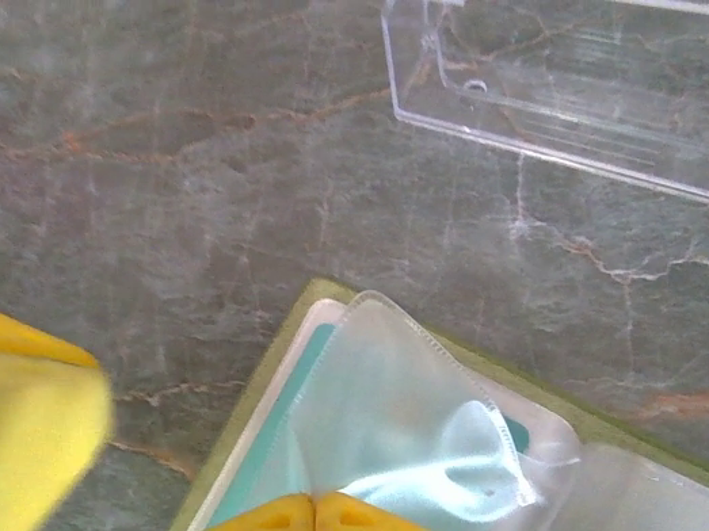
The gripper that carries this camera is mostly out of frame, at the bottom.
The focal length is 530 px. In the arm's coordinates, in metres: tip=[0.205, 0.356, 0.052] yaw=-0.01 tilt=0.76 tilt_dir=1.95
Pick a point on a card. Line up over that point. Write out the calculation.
Card: pixel (271, 434)
Spot straight below the gripper: (364, 503)
Gap right in the picture ≈ -0.025 m
Gap up in the picture ≈ 0.016 m
Picture right, in the arm's axes = (cos(yaw), sin(yaw)) = (cos(-0.01), sin(-0.01)) = (1.000, -0.010)
Picture up, in the arm's axes = (-sin(yaw), cos(yaw)) = (0.010, 1.000)
Move = gap right × picture right + gap up × picture up = -0.025 × (1.000, -0.010) + 0.016 × (0.010, 1.000) = (-0.025, 0.016) m
Goal = tip + move = (0.205, 0.356) + (-0.025, 0.016) = (0.180, 0.372) m
Length of the move = √((-0.025)² + 0.016²) = 0.030 m
Already lined up (within 0.02 m)? 0.030 ≥ 0.02, so no
